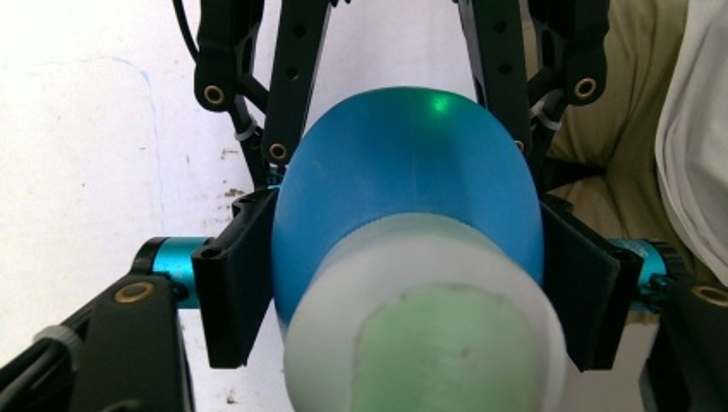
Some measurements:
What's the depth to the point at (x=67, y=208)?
I'd say 31.4cm.
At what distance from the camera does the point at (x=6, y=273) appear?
The point at (x=6, y=273) sits about 32.1cm away.
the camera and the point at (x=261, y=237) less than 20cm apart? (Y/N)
Y
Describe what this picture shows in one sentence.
A black robotic gripper holds a blue, bottle-like object with a white cap-like end over a pale surface, with tan fabric visible to the right.
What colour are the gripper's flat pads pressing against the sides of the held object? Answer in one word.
Black
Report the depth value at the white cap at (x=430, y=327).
The depth is 5.2cm.
